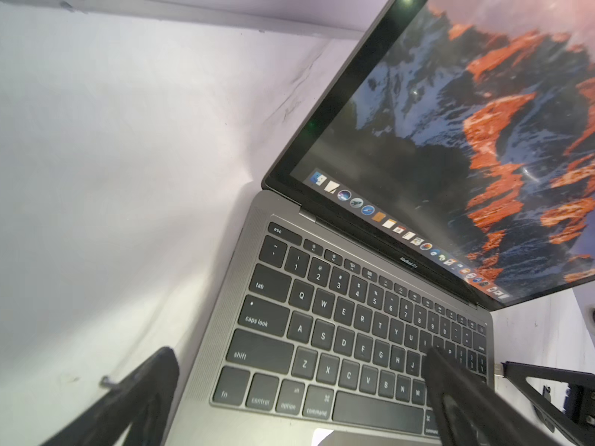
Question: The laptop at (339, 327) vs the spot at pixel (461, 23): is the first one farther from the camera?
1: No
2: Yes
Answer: 2

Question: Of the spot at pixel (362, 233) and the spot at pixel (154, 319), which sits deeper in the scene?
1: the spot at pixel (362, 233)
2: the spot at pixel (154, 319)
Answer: 1

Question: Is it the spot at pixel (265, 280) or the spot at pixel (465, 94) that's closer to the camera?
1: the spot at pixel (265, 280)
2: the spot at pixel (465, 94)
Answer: 2

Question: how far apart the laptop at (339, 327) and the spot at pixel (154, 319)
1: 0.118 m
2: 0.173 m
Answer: 1

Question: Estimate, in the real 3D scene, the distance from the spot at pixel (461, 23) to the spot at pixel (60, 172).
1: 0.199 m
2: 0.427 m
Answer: 1

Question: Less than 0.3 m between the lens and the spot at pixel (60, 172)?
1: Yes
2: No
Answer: 1

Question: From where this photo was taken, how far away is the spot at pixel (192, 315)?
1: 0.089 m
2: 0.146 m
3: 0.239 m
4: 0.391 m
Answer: 2

